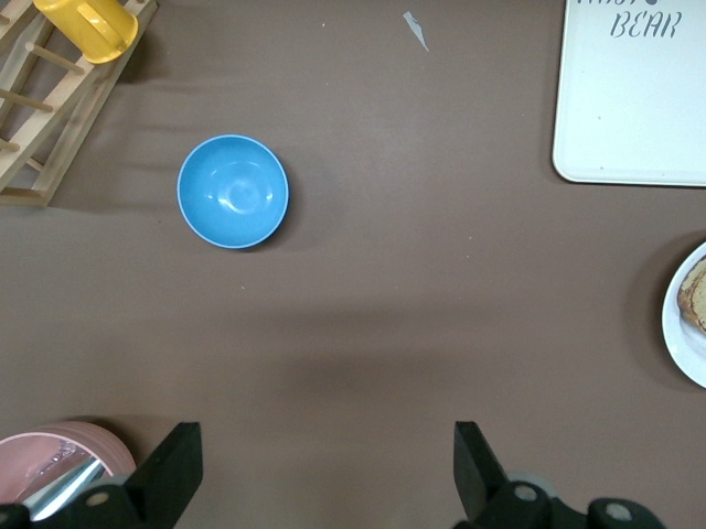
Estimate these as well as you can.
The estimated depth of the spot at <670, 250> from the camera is 55 centimetres.
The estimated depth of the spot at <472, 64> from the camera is 53 centimetres.
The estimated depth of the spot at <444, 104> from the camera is 54 centimetres.
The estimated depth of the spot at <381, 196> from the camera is 55 centimetres.
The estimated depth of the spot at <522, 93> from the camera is 54 centimetres.
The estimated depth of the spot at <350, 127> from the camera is 55 centimetres.
